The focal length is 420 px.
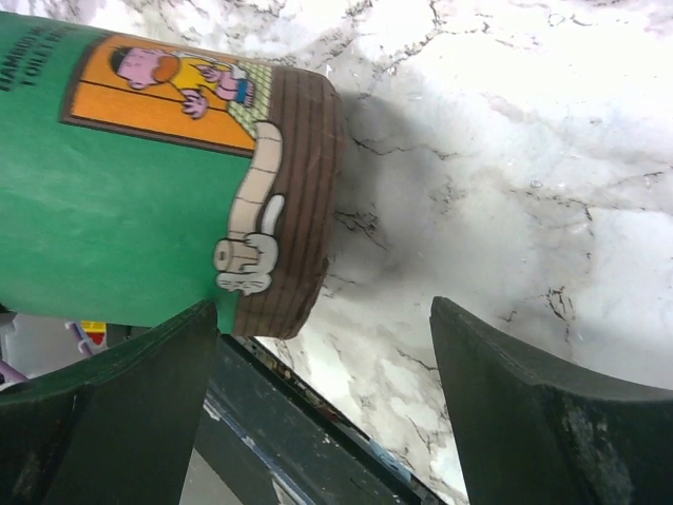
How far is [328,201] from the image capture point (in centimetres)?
14.0

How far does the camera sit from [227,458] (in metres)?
0.326

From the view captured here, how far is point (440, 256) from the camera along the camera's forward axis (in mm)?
184

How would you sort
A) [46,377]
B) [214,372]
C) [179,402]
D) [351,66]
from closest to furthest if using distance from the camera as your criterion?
1. [46,377]
2. [179,402]
3. [351,66]
4. [214,372]

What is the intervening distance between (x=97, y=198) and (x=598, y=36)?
0.167 metres

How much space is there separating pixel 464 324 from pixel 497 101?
94mm

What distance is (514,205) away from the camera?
0.529 ft

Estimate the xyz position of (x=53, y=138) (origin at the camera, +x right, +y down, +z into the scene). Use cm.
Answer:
(-8.2, -3.3, 11.9)

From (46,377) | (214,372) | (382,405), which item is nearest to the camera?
(46,377)

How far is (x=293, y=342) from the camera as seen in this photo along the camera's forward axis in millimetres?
256

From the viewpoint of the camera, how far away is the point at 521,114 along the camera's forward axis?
0.153 m

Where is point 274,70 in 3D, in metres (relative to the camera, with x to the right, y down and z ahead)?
(-0.023, -0.068, 0.154)

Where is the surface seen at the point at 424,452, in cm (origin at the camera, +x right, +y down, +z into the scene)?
(4.5, 10.3, 21.1)

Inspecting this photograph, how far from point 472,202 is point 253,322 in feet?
0.329

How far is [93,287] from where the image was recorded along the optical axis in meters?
0.135

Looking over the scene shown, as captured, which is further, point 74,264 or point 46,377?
point 74,264

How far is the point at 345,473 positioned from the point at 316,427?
1.26 inches

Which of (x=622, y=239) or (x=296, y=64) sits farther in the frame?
(x=296, y=64)

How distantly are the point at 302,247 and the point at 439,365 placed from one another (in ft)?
0.196

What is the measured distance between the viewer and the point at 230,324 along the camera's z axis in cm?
15.5

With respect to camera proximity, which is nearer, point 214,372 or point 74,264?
point 74,264

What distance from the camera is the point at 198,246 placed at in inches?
5.25
